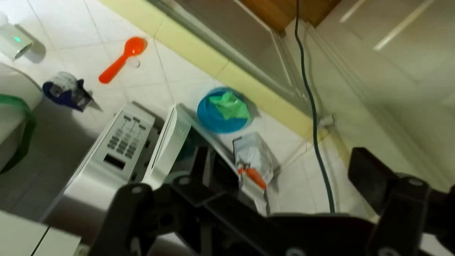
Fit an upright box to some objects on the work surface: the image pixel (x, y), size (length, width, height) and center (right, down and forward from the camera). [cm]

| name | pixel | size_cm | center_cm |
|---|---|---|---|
| blue plastic bowl | [208, 115] | [11.7, 10.6, 2.2] | [-1.3, -3.6, 64.8] |

